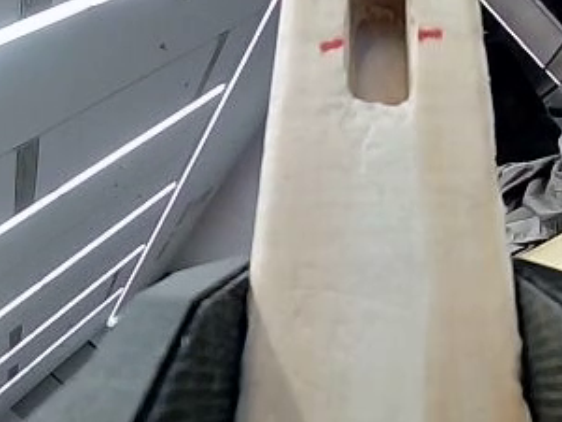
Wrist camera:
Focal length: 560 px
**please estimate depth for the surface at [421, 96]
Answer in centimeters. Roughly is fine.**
9 cm

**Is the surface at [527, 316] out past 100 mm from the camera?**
no

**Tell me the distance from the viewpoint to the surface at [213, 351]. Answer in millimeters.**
74 mm

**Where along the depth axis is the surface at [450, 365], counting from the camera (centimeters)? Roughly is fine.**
7 cm

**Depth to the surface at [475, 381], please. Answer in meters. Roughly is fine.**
0.07 m

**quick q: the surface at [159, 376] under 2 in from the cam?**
no

